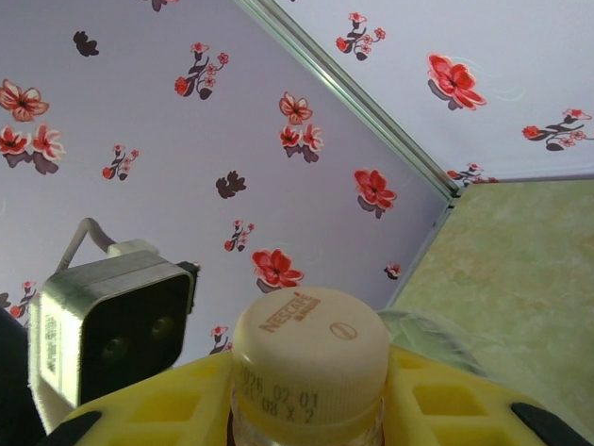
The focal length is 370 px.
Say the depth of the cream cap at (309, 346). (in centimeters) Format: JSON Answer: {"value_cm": 7.2}
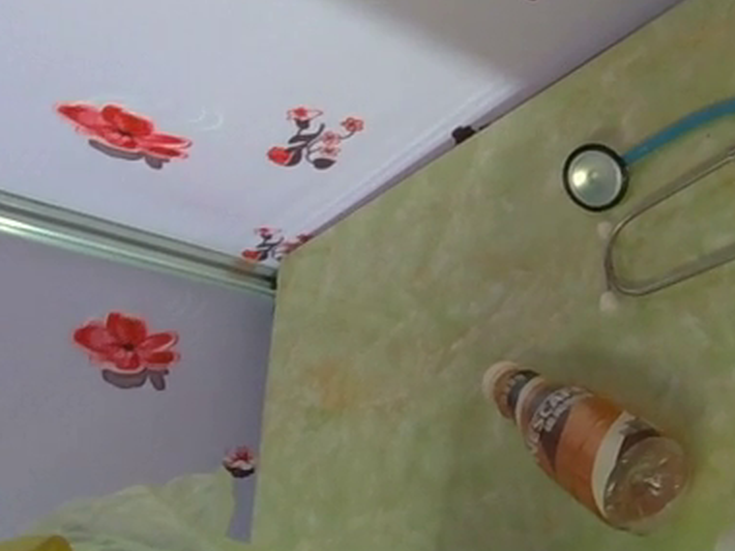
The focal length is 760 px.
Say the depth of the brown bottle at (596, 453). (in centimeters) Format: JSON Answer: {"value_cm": 37.5}
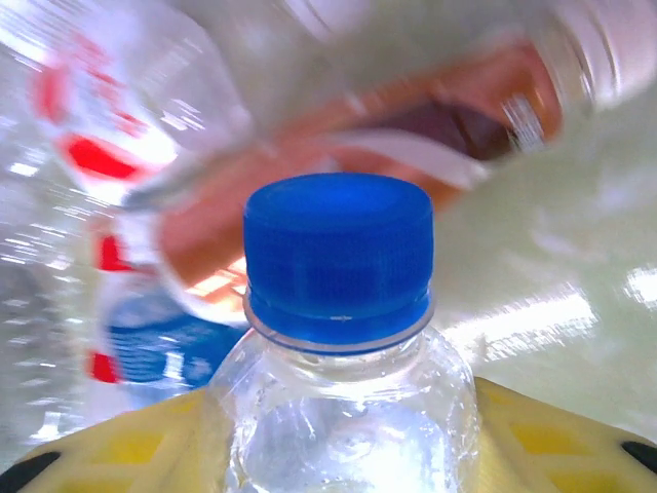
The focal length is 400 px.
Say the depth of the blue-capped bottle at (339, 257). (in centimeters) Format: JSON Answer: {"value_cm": 7.0}
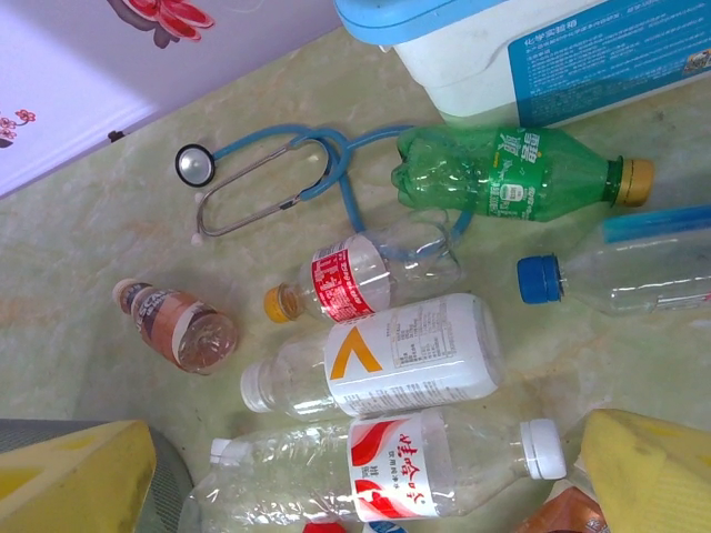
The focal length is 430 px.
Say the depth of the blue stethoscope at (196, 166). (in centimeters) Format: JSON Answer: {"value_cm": 46.1}
